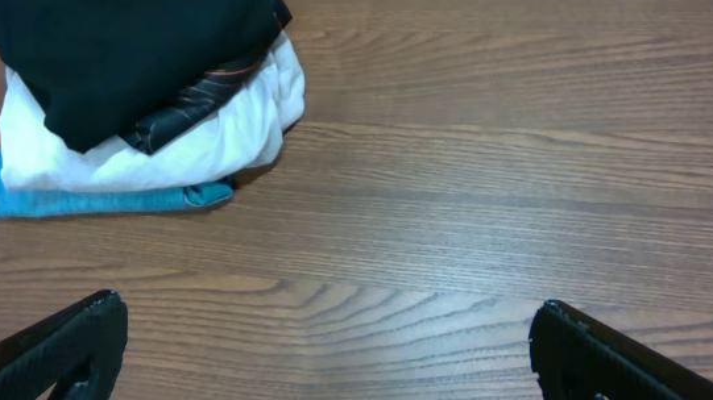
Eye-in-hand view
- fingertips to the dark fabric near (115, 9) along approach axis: 29.8 centimeters
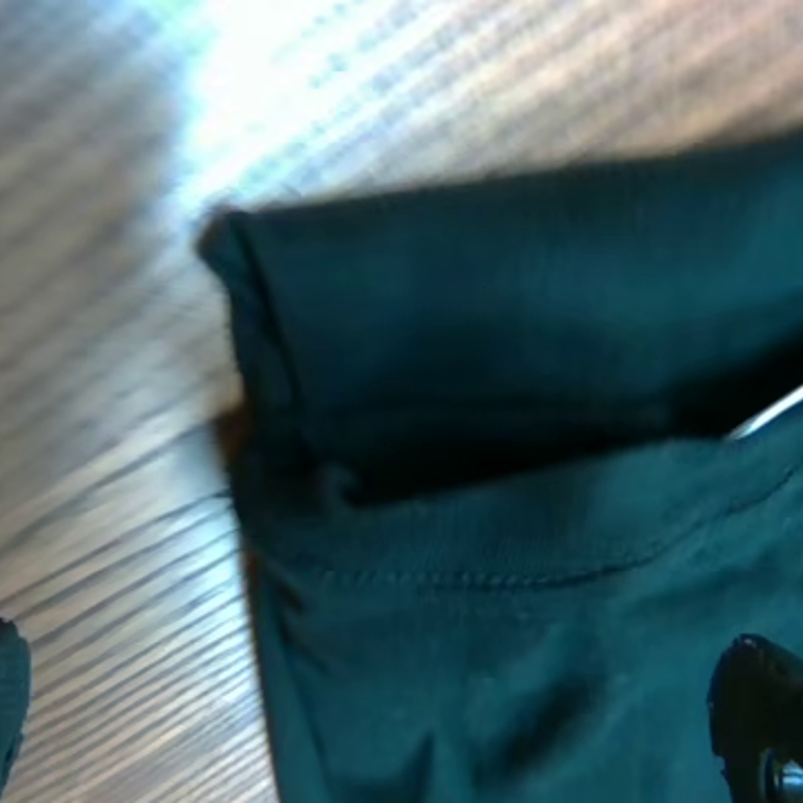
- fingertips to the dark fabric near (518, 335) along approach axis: 7.0 centimeters
